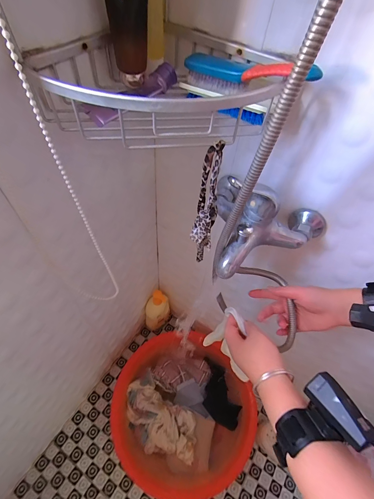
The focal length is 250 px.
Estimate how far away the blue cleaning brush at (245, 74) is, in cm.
29.1
